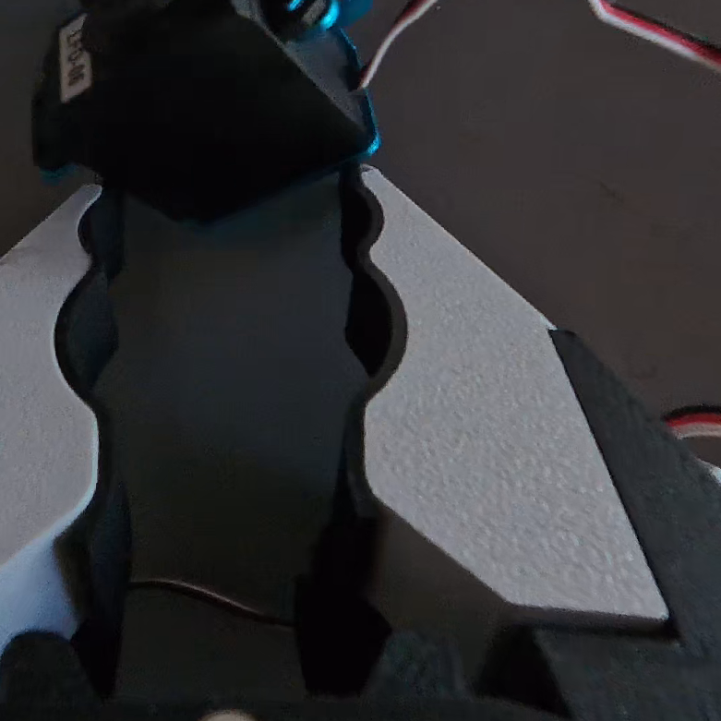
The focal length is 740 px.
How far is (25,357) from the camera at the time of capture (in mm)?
85

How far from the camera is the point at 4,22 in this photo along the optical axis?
152mm

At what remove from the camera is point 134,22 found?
9.9cm

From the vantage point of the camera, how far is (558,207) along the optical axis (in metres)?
0.156

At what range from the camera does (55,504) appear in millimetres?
71

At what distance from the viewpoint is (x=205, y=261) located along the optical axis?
0.149m

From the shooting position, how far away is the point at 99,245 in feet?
0.373

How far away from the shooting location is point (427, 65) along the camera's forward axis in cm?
15.8

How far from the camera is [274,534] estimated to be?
0.470 ft
